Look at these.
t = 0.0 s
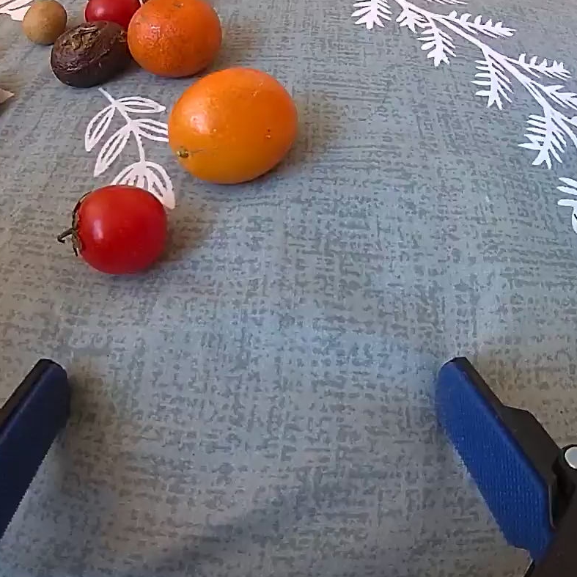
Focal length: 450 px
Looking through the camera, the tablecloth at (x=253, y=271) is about 13 centimeters away.
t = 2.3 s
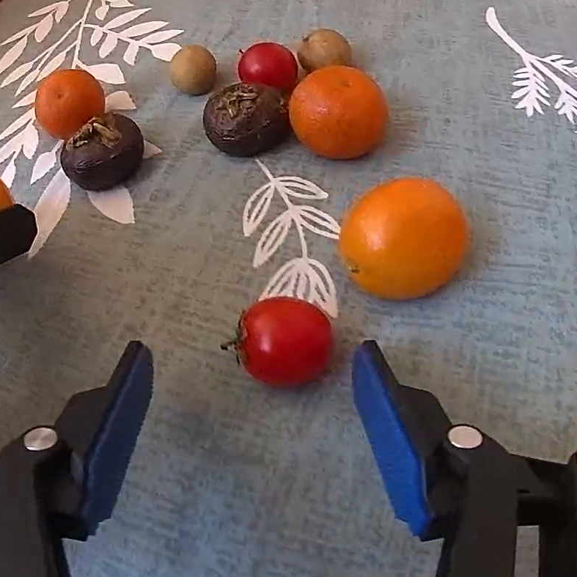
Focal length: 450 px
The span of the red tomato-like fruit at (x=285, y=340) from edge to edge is 3 centimeters.
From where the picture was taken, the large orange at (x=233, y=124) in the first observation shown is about 13 centimeters away.
